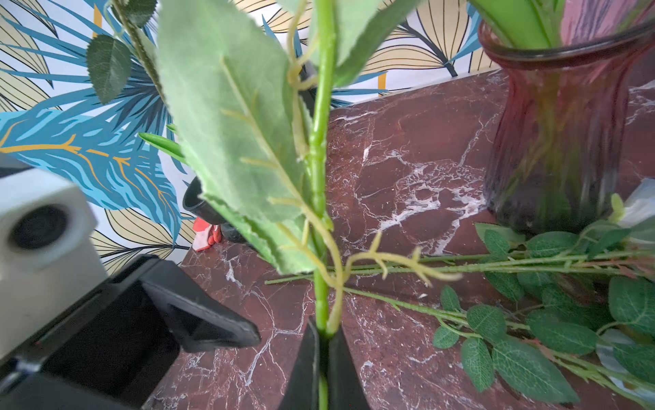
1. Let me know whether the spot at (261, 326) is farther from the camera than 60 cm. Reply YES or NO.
NO
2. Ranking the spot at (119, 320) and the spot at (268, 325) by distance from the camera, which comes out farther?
The spot at (268, 325)
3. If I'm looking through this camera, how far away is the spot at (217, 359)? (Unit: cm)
41 cm
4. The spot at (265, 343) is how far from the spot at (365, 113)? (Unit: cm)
49 cm
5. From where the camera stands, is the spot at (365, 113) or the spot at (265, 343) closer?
The spot at (265, 343)
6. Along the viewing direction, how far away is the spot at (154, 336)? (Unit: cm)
15 cm
